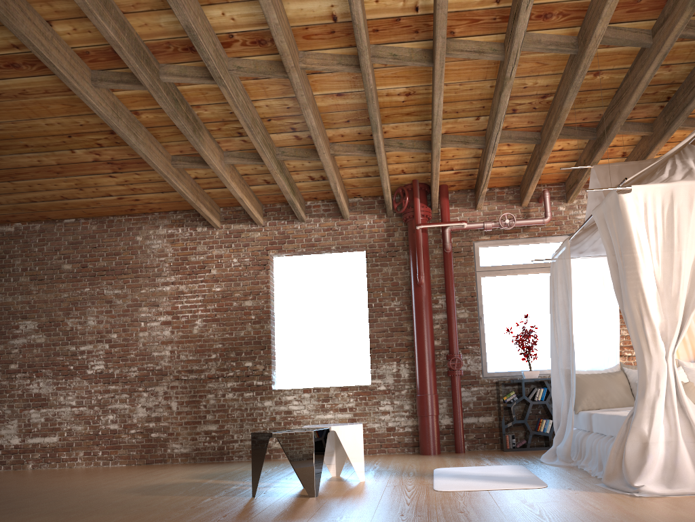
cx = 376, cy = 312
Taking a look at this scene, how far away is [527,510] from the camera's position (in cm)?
357

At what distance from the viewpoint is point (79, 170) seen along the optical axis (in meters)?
6.86

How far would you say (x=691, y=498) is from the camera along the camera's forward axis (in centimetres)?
367

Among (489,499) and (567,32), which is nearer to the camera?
(489,499)

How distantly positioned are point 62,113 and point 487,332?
532 centimetres

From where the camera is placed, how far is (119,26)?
4309 millimetres

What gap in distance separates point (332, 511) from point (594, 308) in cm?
381

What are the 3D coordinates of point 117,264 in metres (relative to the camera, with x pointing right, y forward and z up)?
(-3.55, 8.17, 0.66)

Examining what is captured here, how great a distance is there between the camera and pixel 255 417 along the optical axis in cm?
774

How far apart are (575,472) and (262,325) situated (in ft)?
14.5

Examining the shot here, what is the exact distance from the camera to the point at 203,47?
4387 mm

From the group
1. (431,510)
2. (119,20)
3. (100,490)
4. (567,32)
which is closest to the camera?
(431,510)

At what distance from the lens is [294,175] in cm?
725

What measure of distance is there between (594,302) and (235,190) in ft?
13.8

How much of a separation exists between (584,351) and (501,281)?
5.99ft

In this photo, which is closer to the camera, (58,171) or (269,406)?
(58,171)

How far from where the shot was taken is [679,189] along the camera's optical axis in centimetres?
416

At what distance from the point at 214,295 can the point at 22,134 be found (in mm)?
2888

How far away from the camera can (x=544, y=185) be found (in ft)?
25.8

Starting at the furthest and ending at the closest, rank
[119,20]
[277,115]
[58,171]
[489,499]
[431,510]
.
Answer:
1. [58,171]
2. [277,115]
3. [119,20]
4. [489,499]
5. [431,510]

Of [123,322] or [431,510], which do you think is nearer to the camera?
[431,510]

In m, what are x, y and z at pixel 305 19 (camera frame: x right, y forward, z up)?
(-0.55, 4.52, 2.21)

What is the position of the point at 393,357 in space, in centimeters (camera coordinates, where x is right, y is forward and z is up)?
(22, 770, -58)
